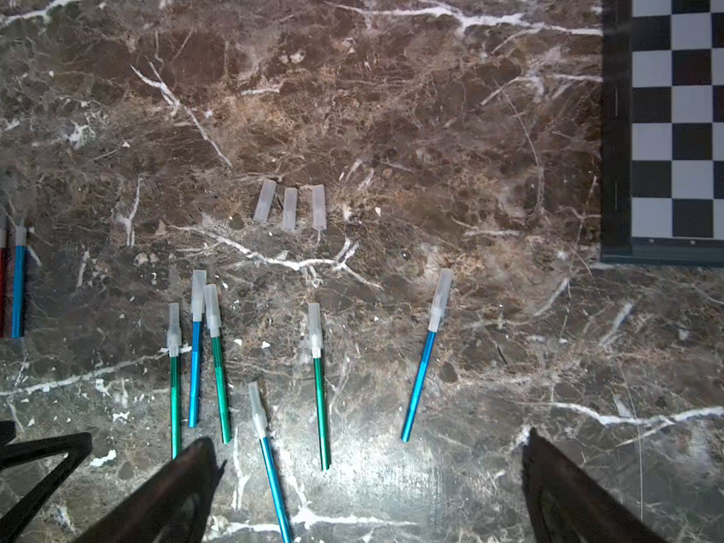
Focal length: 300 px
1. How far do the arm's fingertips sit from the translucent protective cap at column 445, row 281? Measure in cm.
19.5 cm
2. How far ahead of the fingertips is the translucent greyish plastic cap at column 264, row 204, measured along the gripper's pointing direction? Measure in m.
0.235 m
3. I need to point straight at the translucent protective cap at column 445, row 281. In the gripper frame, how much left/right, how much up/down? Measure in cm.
6.8 cm right; 3.5 cm down
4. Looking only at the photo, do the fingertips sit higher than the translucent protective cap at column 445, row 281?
No
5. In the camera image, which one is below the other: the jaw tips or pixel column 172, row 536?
Pixel column 172, row 536
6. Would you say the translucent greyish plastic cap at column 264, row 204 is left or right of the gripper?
Left
